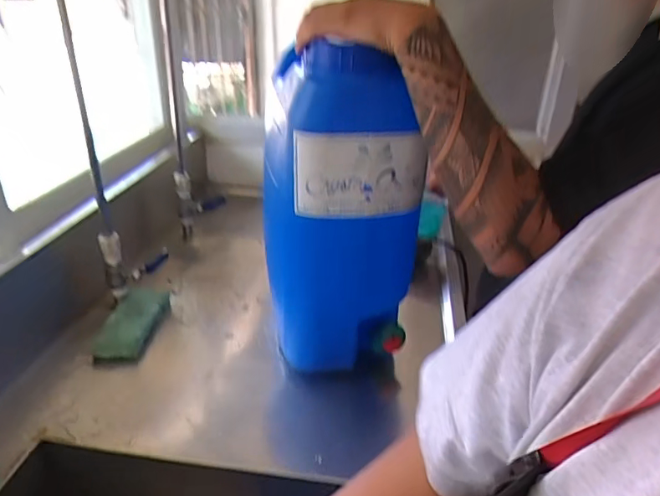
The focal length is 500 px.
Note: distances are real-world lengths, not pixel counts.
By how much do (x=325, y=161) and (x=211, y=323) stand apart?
0.382 m

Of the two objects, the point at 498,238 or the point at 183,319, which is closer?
the point at 498,238

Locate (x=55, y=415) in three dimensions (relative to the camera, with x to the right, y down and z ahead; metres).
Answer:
(-0.332, 0.203, 0.609)

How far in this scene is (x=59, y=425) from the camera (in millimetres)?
597

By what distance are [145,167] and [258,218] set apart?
0.258 meters

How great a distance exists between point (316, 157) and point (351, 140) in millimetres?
40

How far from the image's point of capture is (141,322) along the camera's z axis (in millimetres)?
747

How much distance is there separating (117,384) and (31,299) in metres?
0.168

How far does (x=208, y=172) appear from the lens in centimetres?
129.4

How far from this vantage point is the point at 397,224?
0.643 m

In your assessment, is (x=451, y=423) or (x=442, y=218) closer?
(x=451, y=423)

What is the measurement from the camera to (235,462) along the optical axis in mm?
561

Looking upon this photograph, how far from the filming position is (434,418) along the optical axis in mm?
368

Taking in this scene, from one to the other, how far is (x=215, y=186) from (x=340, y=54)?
2.617ft

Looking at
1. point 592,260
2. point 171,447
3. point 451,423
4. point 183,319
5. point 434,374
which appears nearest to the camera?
point 592,260

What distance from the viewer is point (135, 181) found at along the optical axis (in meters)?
0.928

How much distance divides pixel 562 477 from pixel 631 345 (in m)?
0.065

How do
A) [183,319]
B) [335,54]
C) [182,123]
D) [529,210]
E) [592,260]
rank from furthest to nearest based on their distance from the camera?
[182,123], [183,319], [335,54], [529,210], [592,260]

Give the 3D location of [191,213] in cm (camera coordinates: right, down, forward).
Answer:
(-28.3, -7.1, 102.3)

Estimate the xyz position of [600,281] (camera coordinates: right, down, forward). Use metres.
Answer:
(0.130, 0.016, 0.241)

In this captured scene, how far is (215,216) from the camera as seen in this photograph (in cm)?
105.6

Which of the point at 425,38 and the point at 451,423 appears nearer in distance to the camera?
the point at 451,423

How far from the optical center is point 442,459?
0.340 meters
